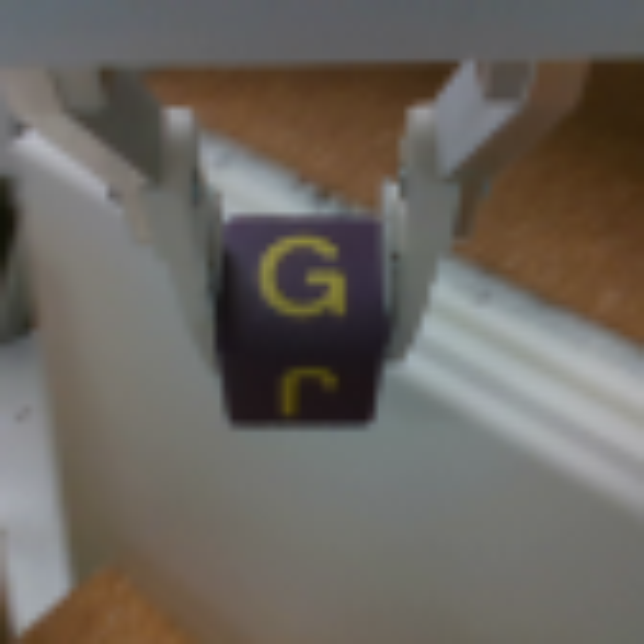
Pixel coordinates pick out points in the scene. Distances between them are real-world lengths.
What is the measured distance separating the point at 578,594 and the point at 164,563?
0.20 m

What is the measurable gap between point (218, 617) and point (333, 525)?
0.11 metres

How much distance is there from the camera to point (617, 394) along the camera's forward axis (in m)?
0.22

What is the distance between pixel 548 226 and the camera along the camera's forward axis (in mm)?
267

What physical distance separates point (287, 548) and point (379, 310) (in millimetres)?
142

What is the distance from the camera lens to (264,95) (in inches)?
12.03

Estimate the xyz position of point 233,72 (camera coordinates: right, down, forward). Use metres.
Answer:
(-0.037, -0.098, 0.315)

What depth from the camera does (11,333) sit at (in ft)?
2.12

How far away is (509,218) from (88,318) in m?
0.15

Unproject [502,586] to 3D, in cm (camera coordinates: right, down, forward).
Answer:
(5.0, 7.6, 23.5)

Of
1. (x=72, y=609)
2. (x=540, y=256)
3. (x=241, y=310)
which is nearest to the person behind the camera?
(x=241, y=310)

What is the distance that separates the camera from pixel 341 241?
0.19 metres

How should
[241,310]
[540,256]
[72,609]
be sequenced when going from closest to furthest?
[241,310] → [540,256] → [72,609]

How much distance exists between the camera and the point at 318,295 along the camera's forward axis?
0.18 meters

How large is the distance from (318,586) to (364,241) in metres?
0.15

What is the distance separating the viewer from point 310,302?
0.18 meters

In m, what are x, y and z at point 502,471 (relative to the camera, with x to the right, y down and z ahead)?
(0.046, 0.039, 0.214)

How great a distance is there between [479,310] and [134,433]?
0.498ft

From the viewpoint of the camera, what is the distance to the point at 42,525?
556 millimetres

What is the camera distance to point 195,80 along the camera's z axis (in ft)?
1.00

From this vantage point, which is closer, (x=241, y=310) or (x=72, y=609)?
(x=241, y=310)

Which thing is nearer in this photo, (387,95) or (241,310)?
(241,310)
